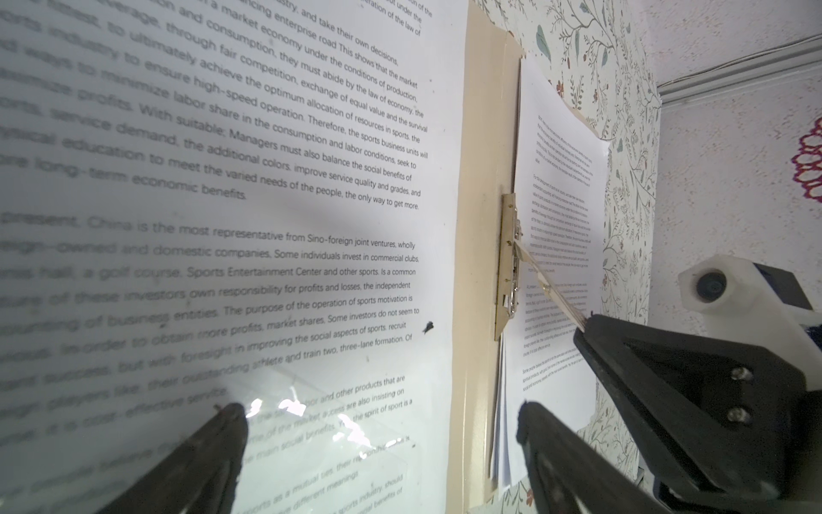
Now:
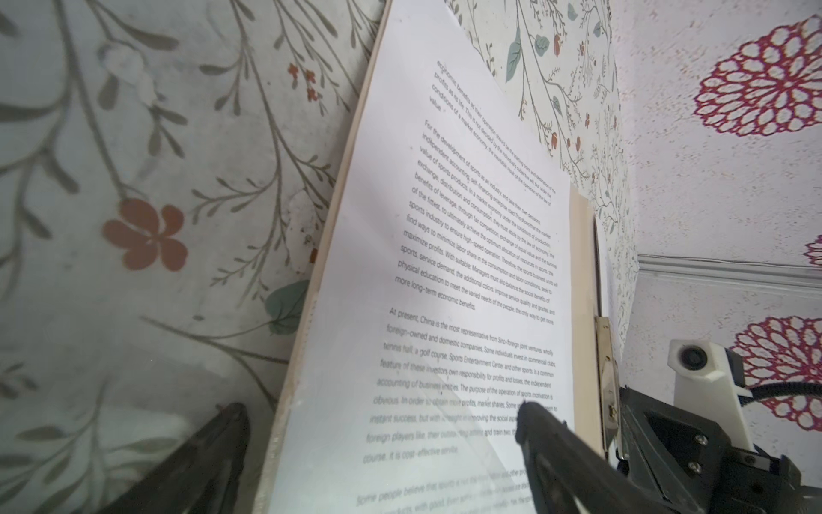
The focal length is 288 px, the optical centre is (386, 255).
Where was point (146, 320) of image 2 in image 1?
out of view
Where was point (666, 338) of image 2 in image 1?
[707, 175]
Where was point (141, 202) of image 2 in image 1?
out of view
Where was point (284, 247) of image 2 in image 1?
out of view
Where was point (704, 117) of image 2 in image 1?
out of view
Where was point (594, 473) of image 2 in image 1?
on the gripper
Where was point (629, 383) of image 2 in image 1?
[667, 240]
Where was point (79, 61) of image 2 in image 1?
out of view
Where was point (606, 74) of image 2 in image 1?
out of view
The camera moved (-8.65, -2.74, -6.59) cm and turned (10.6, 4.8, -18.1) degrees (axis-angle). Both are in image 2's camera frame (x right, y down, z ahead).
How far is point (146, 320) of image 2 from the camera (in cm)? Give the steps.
Match in image 1: out of view, so can't triangulate
Estimated depth ≈ 7.7 cm
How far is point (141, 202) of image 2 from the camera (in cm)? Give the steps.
Match in image 1: out of view, so can't triangulate
Estimated depth ≈ 7.4 cm
